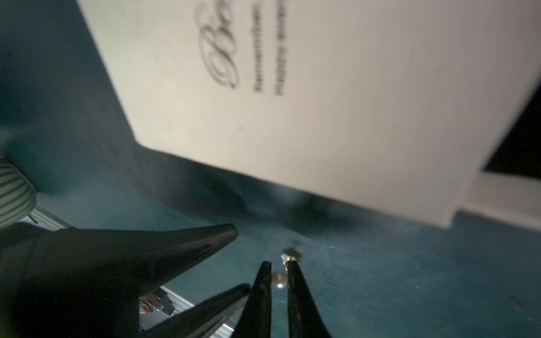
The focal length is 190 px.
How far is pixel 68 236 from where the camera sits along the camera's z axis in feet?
0.246

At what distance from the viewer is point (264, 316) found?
0.228 feet

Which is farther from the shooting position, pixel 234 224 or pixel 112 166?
pixel 112 166

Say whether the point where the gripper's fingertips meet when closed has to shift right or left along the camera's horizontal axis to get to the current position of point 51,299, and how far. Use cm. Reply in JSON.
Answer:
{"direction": "left", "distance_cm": 7.7}

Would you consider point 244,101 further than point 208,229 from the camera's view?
No

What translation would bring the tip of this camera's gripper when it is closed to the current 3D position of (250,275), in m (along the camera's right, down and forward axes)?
(-0.019, 0.033, 0.060)

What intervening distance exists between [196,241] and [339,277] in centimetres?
8.5

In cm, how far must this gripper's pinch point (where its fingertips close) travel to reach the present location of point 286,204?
3.3

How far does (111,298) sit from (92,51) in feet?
0.383

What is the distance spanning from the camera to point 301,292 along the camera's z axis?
0.244ft

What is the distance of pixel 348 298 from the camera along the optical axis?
119mm

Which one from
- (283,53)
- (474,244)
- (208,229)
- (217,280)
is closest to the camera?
(283,53)

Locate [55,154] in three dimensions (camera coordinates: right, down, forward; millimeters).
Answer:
(-225, -11, 196)

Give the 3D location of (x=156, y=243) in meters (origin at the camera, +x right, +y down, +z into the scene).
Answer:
(-0.057, 0.036, 0.094)

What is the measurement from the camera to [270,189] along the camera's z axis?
0.100 meters

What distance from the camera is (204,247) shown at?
0.345ft

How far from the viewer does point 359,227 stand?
9.0cm

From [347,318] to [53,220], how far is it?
49.7cm

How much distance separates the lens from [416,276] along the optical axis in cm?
9.0

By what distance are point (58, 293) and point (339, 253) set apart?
4.66 inches

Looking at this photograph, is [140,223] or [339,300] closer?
[339,300]

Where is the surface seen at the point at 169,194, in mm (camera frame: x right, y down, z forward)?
(-79, 20, 143)

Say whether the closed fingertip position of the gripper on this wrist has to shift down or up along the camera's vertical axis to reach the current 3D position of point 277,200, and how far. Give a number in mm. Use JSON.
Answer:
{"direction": "up", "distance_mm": 33}

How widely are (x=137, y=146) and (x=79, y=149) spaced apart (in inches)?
3.47

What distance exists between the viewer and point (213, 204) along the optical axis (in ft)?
0.417

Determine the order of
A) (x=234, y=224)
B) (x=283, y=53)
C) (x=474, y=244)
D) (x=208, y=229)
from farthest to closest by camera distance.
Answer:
(x=234, y=224) > (x=208, y=229) > (x=474, y=244) > (x=283, y=53)

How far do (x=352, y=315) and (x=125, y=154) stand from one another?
0.629 ft
